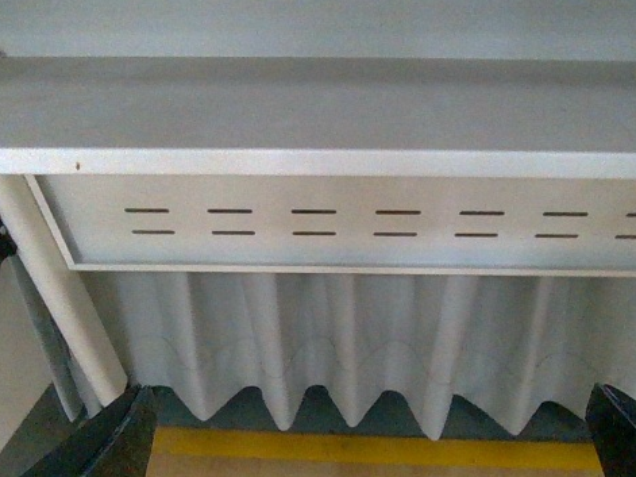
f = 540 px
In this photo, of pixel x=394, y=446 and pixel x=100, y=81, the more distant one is pixel x=394, y=446.
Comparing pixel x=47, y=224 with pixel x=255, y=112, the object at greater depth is pixel x=47, y=224.
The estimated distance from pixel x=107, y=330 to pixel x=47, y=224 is 23 centimeters.
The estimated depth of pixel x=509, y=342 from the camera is 74 centimeters.
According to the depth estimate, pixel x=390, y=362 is 76 centimeters from the camera.
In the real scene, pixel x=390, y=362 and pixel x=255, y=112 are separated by 45 centimeters, point to point.
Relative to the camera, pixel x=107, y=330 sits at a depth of 73 centimeters.
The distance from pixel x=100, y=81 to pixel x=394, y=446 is 62 centimeters.
